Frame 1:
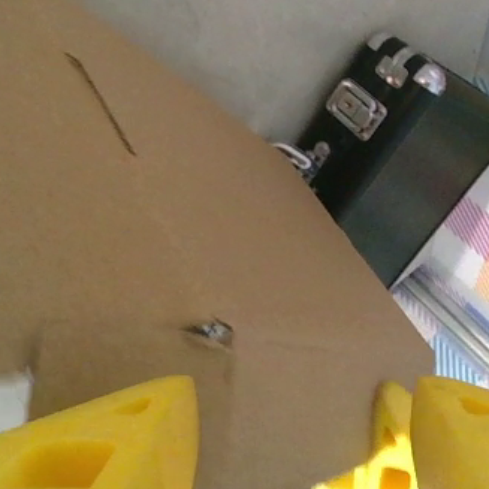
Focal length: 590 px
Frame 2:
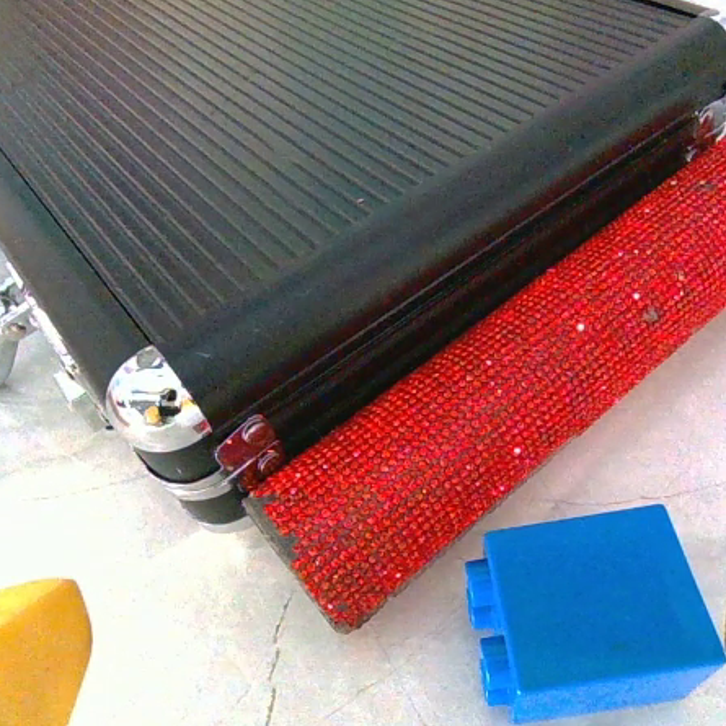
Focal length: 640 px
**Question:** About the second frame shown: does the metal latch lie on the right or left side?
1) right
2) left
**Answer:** 2

